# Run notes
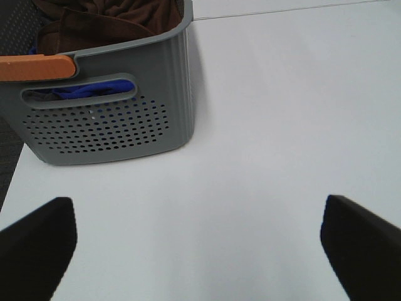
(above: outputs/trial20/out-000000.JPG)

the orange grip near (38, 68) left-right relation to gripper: left
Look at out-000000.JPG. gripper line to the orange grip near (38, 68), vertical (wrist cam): 2.8 cm up
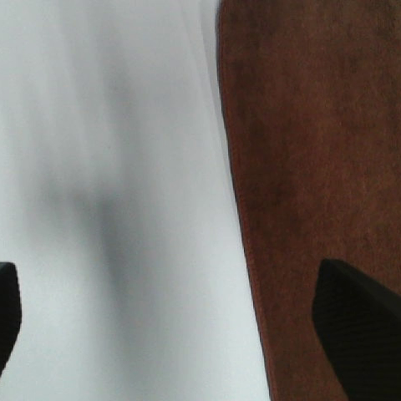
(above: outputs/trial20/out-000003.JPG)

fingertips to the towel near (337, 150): 9.9 cm right; 0.5 cm up; 12.5 cm forward
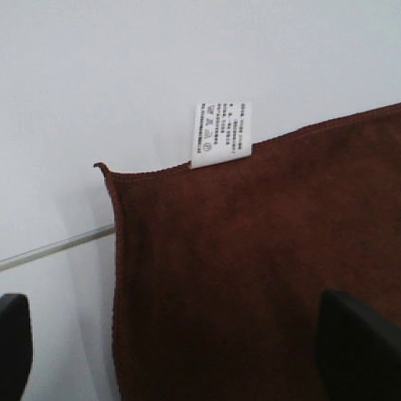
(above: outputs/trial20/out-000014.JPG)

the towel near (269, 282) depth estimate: 18.9 cm
